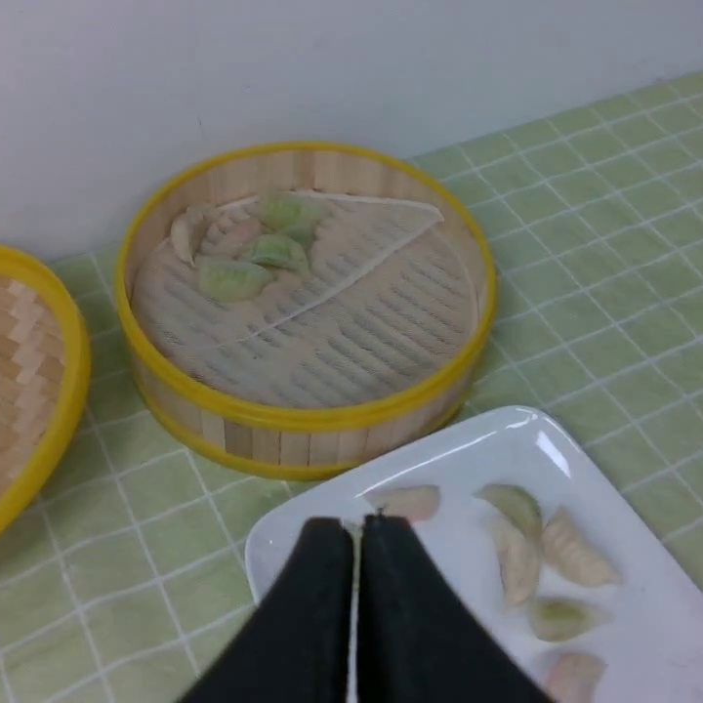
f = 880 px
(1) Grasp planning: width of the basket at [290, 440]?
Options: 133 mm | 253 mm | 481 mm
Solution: 253 mm
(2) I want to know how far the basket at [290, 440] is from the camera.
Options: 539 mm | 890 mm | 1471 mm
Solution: 539 mm
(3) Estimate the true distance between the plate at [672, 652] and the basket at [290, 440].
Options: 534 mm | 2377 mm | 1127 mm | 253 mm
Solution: 253 mm
